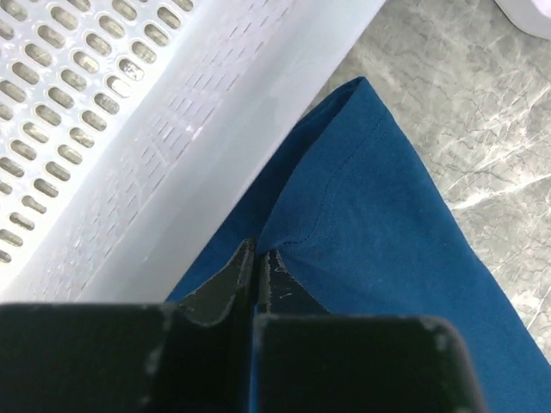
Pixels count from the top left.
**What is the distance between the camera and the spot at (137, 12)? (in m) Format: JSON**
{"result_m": 0.147}

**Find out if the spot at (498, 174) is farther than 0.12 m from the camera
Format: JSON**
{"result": true}

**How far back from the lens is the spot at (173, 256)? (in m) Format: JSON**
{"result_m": 0.084}

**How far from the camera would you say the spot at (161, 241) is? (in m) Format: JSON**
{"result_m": 0.083}

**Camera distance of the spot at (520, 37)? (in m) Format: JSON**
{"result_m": 0.198}

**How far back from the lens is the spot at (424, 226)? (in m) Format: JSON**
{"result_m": 0.206}

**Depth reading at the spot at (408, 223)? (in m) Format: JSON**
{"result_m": 0.204}

